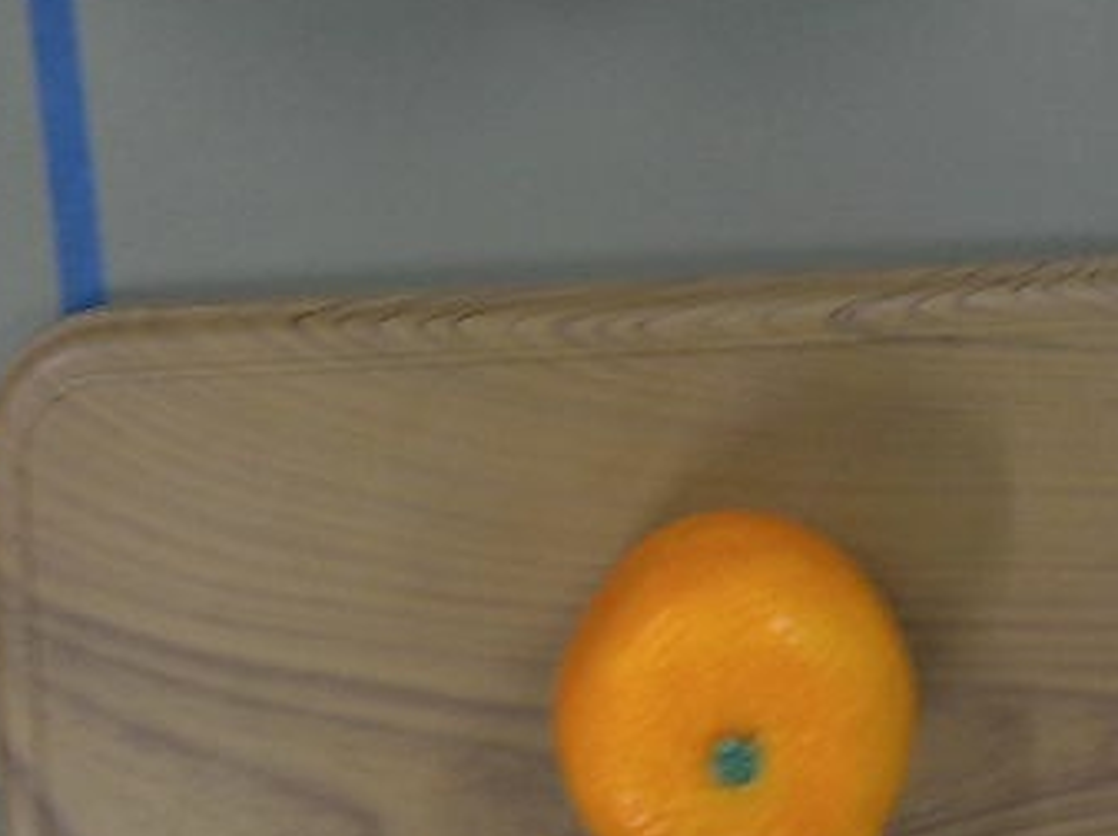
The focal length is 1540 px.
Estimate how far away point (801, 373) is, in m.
0.274
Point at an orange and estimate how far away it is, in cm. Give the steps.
Pixel: (734, 691)
Edges: (576, 630), (899, 792)
Size in pixels = sqrt((899 - 576)^2 + (792 - 630)^2) = 361 px
Physical size: about 6.1 cm
Depth = focal length * physical size / size in pixels = 1540 * 6.1 / 361 = 26.0 cm
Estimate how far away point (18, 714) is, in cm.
27.9
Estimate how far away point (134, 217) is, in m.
0.278
